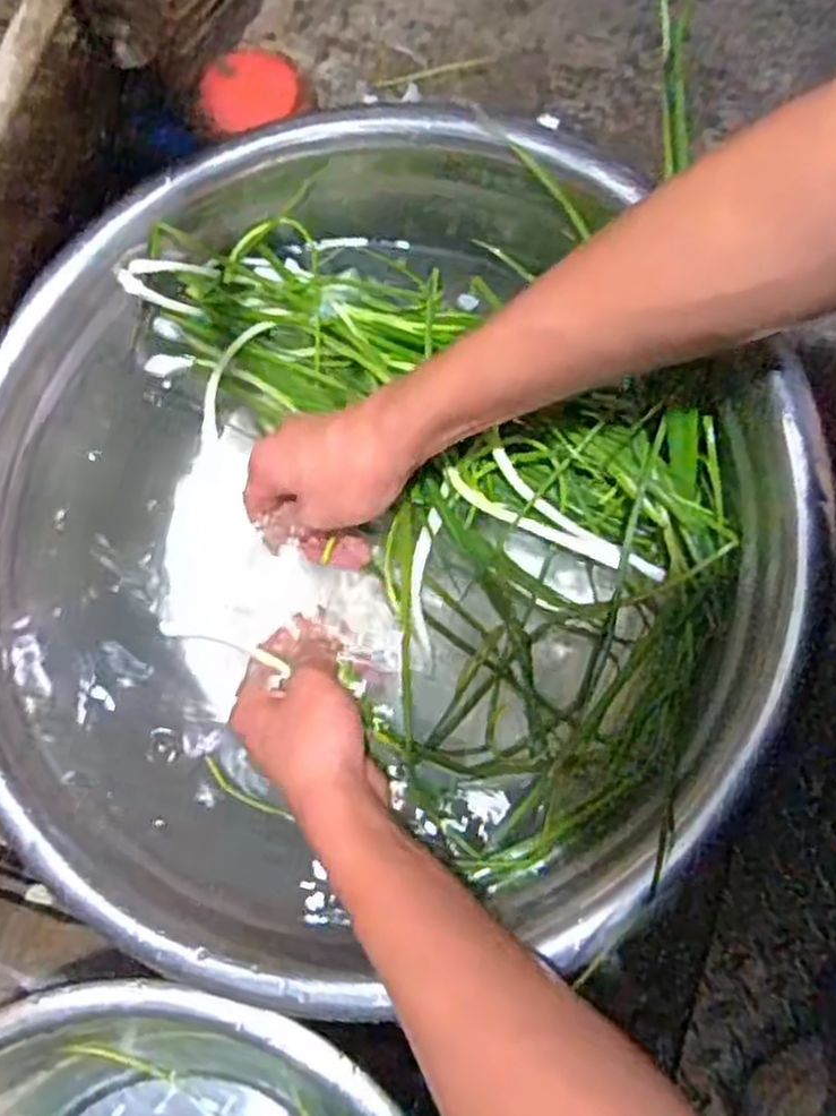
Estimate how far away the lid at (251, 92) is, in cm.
52.9
